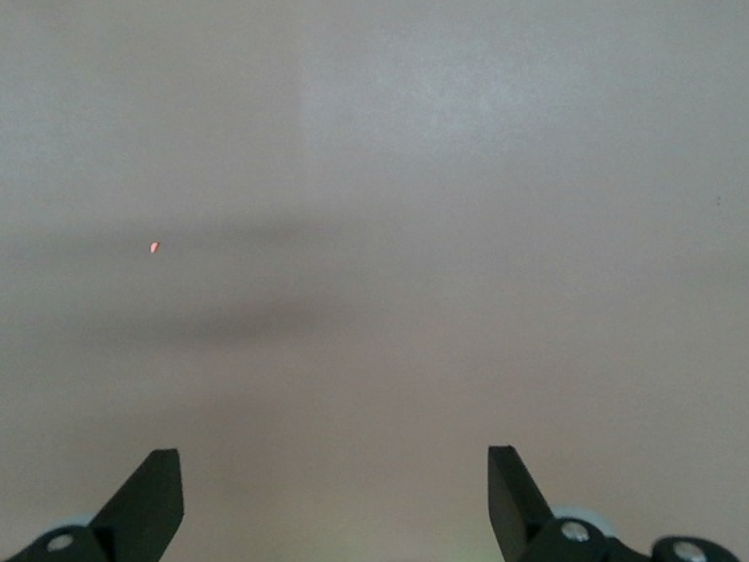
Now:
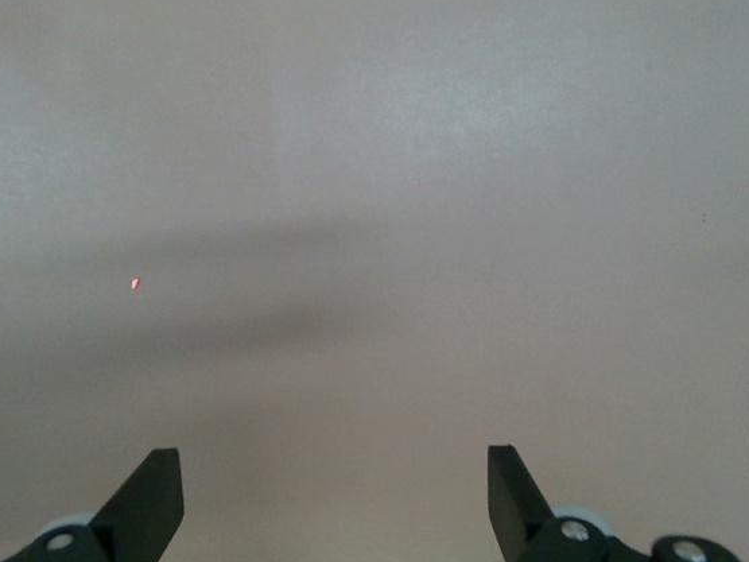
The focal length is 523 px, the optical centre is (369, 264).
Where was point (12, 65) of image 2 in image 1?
[37, 19]
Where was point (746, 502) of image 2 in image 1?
[743, 479]
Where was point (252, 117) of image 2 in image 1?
[279, 83]
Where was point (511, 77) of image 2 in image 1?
[538, 53]
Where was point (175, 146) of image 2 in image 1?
[200, 109]
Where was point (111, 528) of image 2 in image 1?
on the gripper
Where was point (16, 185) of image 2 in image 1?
[37, 143]
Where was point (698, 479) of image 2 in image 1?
[698, 456]
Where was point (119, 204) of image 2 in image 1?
[141, 166]
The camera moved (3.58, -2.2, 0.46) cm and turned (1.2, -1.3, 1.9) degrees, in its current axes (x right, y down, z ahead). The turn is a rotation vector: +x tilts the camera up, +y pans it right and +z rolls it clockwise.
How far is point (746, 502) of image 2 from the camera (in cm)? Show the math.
In image 1: (743, 479)
Lens distortion: small
Without the rotation = (743, 479) rotated by (-1.2, 1.3, -1.9) degrees = (772, 483)
Parallax in x = 772 - 746 = 26 px
Pixels from centre = 772 - 369 = 403 px
Depth = (focal length * move right - pixels from centre * move ahead) / parallax = (523 * 3.58 - 403 * 0.46) / 26 = (1872.34 - 185.38) / 26 = 1686.96 / 26 = 64.9 cm
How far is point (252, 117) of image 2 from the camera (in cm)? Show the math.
In image 1: (279, 83)
Lens distortion: small
Without the rotation = (279, 83) rotated by (-1.2, 1.3, -1.9) degrees = (286, 99)
Parallax in x = 286 - 252 = 34 px
Pixels from centre = 286 - 369 = -83 px
Depth = (focal length * move right - pixels from centre * move ahead) / parallax = (523 * 3.58 - (-83) * 0.46) / 34 = (1872.34 - (-38.18)) / 34 = 1910.52 / 34 = 56.2 cm
